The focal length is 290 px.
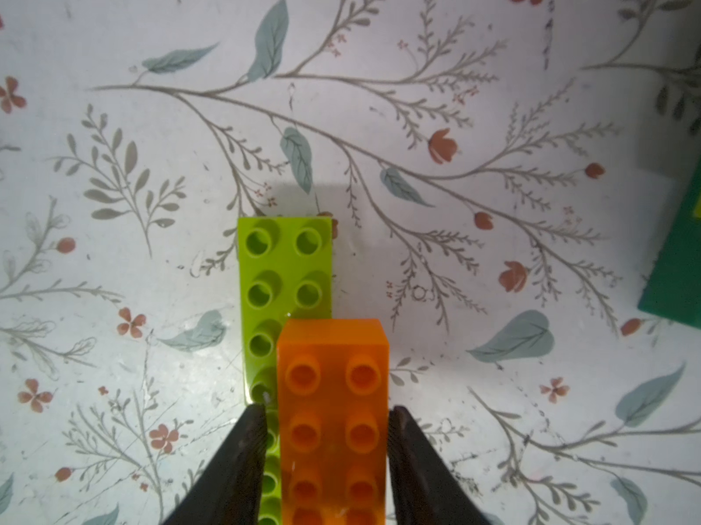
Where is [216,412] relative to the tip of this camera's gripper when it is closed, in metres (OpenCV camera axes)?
(-0.052, 0.012, 0.029)

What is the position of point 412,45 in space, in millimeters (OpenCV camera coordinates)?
(22, -75, 109)

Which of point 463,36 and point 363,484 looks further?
point 463,36

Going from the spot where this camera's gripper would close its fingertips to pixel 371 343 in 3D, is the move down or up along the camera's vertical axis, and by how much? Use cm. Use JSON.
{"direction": "up", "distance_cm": 2.8}

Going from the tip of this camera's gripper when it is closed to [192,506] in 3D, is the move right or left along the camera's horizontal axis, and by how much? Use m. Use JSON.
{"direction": "left", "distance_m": 0.025}

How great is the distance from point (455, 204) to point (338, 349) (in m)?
0.07

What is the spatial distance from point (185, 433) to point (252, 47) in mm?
151

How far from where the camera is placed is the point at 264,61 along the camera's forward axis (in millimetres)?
106

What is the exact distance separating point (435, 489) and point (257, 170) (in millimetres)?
106

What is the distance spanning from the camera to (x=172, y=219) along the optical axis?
0.367 feet

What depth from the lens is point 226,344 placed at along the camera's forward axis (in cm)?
12.1

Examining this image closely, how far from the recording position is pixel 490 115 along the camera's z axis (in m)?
0.12

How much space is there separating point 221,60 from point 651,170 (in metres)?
0.17

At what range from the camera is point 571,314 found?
129 millimetres

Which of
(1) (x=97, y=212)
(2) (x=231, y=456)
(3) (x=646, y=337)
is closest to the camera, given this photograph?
(2) (x=231, y=456)

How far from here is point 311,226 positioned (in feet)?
0.31

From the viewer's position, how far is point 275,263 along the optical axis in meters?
0.10

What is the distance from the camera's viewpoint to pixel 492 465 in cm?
13.7

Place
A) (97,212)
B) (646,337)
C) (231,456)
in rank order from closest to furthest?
(231,456) → (97,212) → (646,337)

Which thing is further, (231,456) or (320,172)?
(320,172)

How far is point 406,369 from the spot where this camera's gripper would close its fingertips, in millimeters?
45

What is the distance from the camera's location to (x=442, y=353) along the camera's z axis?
5.02 inches

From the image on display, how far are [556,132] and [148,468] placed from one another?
0.706 ft

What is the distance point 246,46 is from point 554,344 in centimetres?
16.5

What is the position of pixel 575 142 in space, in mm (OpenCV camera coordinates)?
(85, -43, 119)

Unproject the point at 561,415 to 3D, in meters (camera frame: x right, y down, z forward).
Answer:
(0.089, 0.061, 0.135)

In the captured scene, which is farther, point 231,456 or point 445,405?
point 445,405
